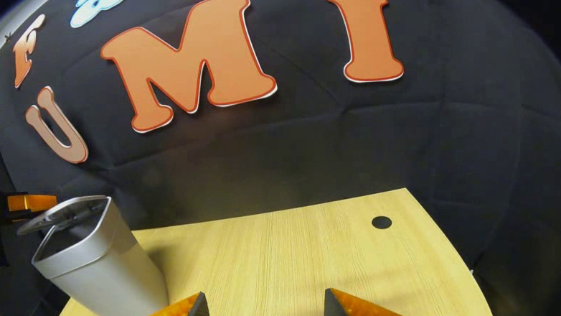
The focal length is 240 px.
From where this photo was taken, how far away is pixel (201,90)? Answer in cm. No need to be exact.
48 cm
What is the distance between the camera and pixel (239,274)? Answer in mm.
498 mm
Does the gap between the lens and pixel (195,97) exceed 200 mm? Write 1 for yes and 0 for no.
1
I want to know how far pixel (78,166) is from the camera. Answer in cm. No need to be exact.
53 cm
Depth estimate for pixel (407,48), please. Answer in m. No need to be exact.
0.43 m
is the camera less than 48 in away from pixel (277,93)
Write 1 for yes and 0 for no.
1
